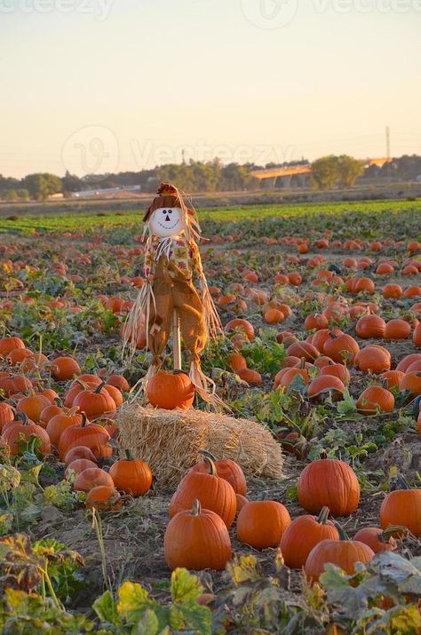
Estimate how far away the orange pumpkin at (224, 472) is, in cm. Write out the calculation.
Edges: (191, 467), (246, 493)
Actual size ~ 30.2 cm
Size in pixels = sqrt((246 - 191)**2 + (493 - 467)**2) = 61 px
Focal length ~ 790 px
Distance from the camera = focal length * actual size / size in pixels = 790 * 30.2 / 61 = 391.1 cm
